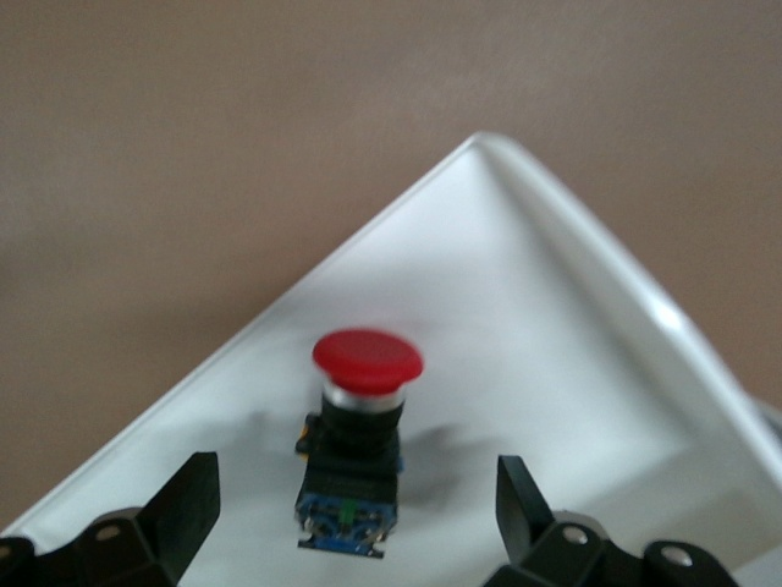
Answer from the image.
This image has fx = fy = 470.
- pre-approach end effector alignment for the small red-capped push button: right: 0.1 inches and up: 1.2 inches
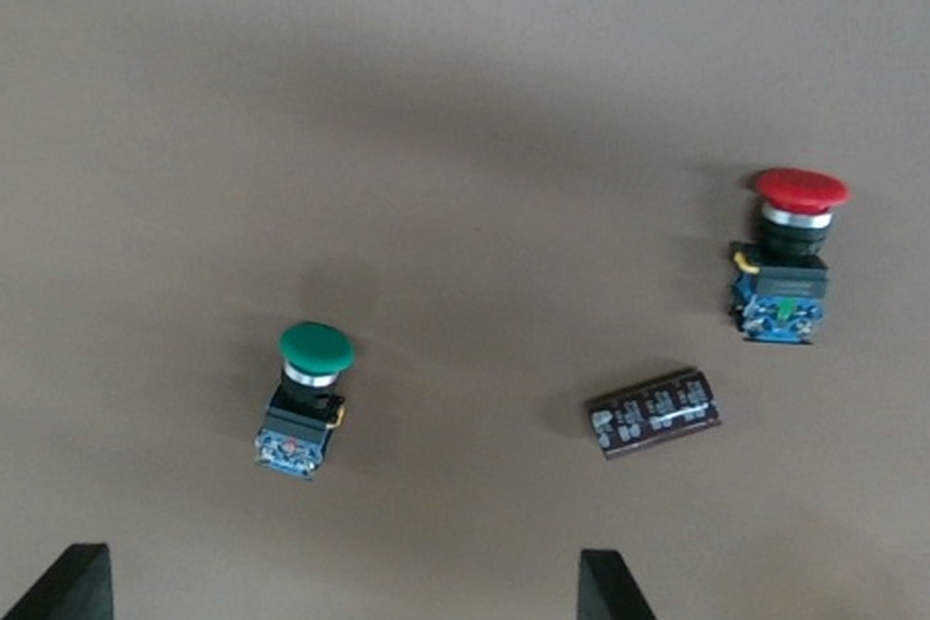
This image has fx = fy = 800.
- pre-approach end effector alignment for the small red-capped push button @ (799, 194): right: 7.4 inches and up: 3.0 inches
